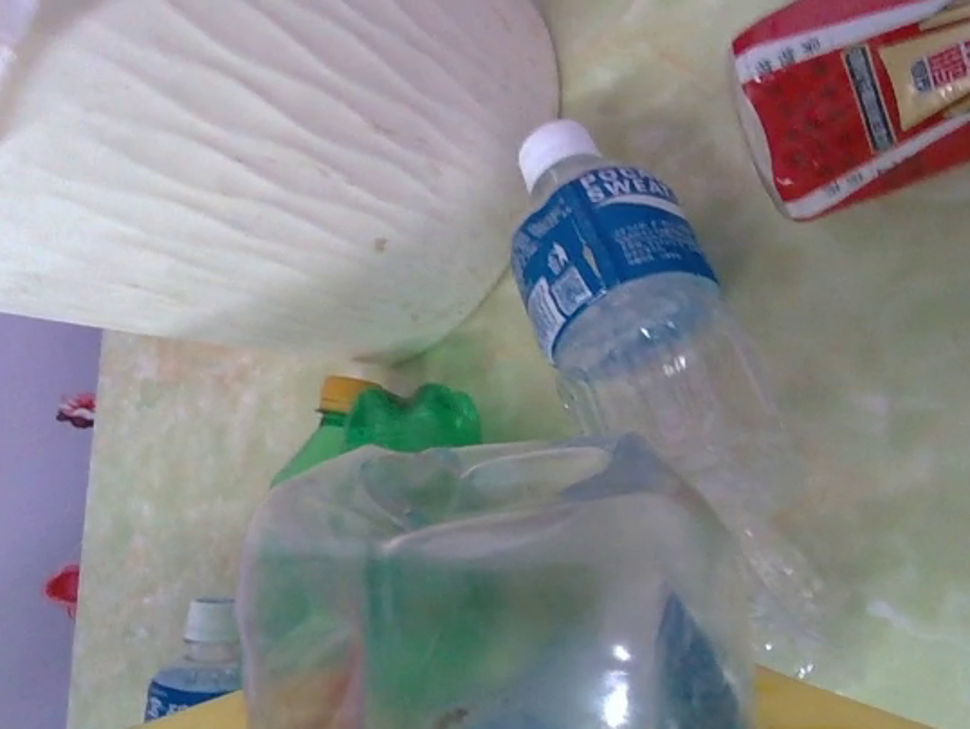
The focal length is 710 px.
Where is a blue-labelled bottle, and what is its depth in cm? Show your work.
Pixel: (646, 343)
Edges: (557, 368), (718, 286)
Size in pixels = sqrt((718 - 557)**2 + (368 - 286)**2) = 181 px
True size ~ 5.8 cm
Depth = focal length * true size / size in pixels = 710 * 5.8 / 181 = 22.8 cm
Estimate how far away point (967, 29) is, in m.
0.165
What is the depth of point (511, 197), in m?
0.304
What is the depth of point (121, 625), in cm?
55.4
